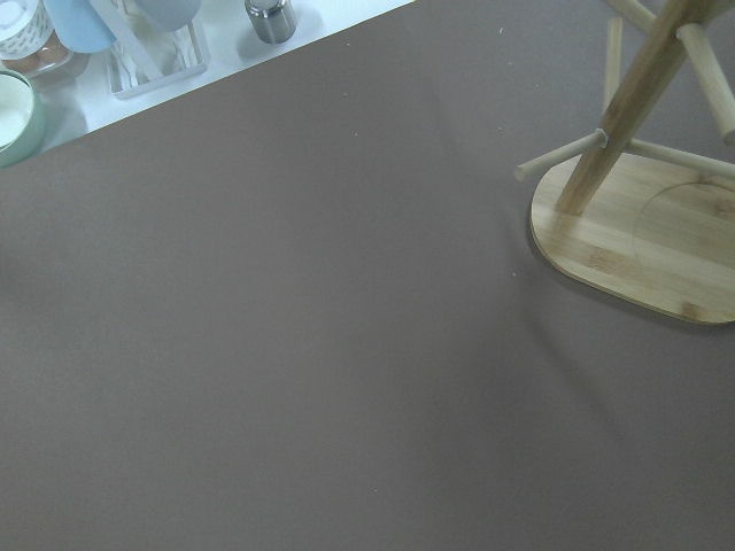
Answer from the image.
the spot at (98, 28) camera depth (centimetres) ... 62.3
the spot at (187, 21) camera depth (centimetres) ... 63.5
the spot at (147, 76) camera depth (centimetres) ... 70.5
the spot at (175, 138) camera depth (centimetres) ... 56.6
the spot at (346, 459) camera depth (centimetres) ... 45.4
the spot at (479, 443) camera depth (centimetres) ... 44.5
